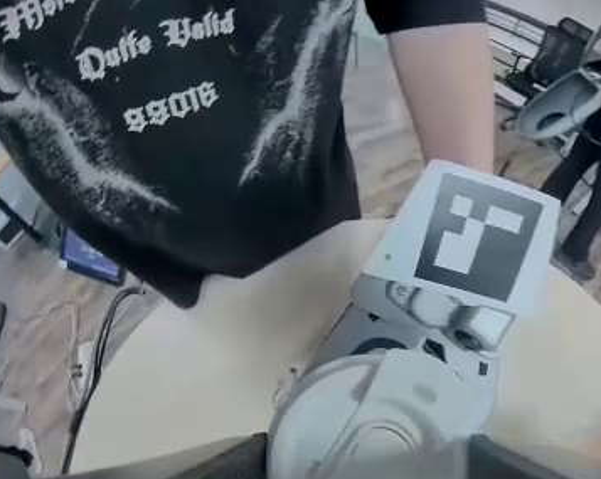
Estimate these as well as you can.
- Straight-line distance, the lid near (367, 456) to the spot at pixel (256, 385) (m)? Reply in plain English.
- The spot at pixel (256, 385) lies at a distance from the lid near (367, 456) of about 0.231 metres.
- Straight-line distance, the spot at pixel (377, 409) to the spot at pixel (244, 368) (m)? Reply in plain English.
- The spot at pixel (244, 368) lies at a distance from the spot at pixel (377, 409) of about 0.244 metres.
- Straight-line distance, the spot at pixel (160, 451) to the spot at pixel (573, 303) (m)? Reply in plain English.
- The spot at pixel (573, 303) lies at a distance from the spot at pixel (160, 451) of about 0.626 metres.
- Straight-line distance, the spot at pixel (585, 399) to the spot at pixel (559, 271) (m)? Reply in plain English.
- The spot at pixel (559, 271) lies at a distance from the spot at pixel (585, 399) of about 0.215 metres.
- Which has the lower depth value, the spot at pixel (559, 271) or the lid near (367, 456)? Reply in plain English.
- The spot at pixel (559, 271) and the lid near (367, 456) differ in depth, and the closer of them is the lid near (367, 456).
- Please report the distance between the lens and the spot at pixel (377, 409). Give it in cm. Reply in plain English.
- From the viewpoint of this photo, the spot at pixel (377, 409) is 6.9 centimetres away.
